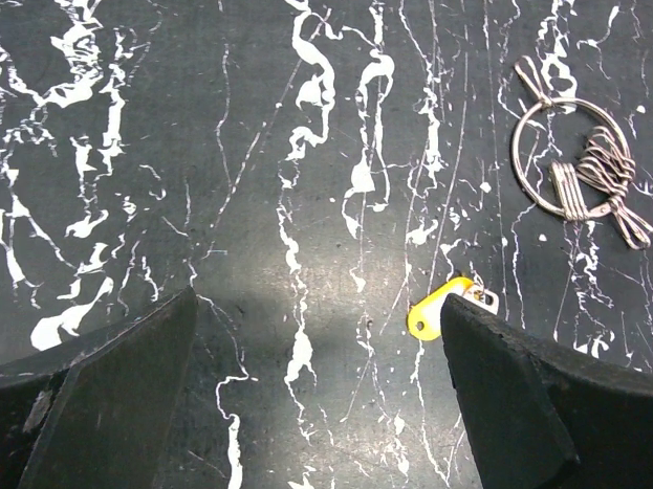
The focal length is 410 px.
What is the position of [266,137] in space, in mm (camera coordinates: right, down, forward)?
(-35, -63, 243)

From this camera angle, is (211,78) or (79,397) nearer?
(79,397)

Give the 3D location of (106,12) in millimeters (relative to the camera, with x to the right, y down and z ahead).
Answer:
(-130, -138, 240)

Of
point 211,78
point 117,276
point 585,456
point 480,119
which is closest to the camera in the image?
point 585,456

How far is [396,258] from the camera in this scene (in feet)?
0.801

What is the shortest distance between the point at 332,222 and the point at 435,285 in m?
0.072

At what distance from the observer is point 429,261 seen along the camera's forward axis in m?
0.247

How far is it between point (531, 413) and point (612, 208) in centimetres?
24.3

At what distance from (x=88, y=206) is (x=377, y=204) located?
0.535 feet

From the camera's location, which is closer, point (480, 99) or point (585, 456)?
point (585, 456)

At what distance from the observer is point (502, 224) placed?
0.258m

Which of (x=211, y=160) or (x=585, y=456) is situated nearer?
(x=585, y=456)

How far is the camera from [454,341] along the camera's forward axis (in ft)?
0.440

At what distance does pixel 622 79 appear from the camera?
0.949 ft

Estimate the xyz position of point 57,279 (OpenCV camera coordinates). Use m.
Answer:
(-0.143, 0.018, 0.214)

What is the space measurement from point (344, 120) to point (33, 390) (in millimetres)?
220

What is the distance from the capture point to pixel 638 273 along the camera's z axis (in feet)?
0.878

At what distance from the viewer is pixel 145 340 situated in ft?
0.347

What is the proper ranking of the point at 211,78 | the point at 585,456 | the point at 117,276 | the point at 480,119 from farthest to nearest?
1. the point at 480,119
2. the point at 211,78
3. the point at 117,276
4. the point at 585,456

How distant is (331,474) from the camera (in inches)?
8.66

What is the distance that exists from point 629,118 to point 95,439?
35.2 centimetres

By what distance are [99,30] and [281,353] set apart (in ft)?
0.706

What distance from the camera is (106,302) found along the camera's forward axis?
216mm
